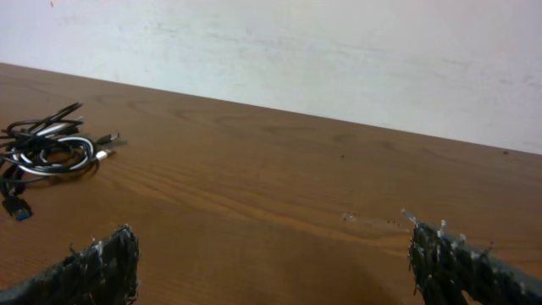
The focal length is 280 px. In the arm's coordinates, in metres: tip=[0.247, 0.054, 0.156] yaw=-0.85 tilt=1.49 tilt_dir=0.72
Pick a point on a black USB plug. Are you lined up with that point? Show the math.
Black USB plug: pixel (15, 206)
Where the gripper would land if it went straight down: below the image
Gap right in the image ≈ -0.280 m
Gap up in the image ≈ 0.173 m
Image right, in the arm's axes = (cos(yaw), sin(yaw)) = (cos(-0.85), sin(-0.85)) = (0.660, -0.751)
Image up, in the arm's axes = (-sin(yaw), cos(yaw)) = (0.751, 0.660)
Move = gap right × image right + gap up × image up = -0.280 × (0.660, -0.751) + 0.173 × (0.751, 0.660) = (-0.055, 0.324) m
Goal = tip + move = (0.247, 0.054) + (-0.055, 0.324) = (0.192, 0.378) m
Distance to move = √((-0.055)² + 0.324²) = 0.329 m
Lined up (within 0.02 m)? 0.329 ≥ 0.02, so no
